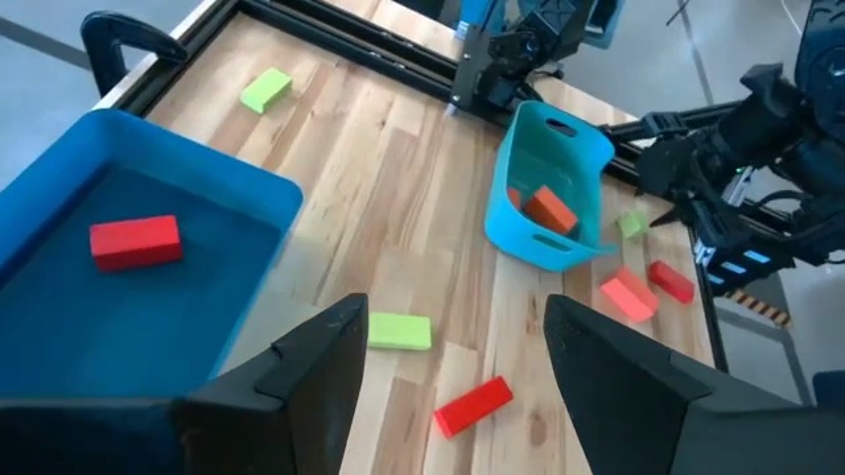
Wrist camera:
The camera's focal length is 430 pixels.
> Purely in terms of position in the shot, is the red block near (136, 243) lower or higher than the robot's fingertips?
The red block near (136, 243) is higher in the shot.
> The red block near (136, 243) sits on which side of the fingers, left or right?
The red block near (136, 243) lies to the gripper's left.
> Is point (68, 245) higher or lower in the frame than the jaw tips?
In the frame, point (68, 245) appears higher than the jaw tips.
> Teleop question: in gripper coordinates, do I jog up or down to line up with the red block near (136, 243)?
In the gripper's own frame, pointing straight at the red block near (136, 243) requires the gripper to move down.
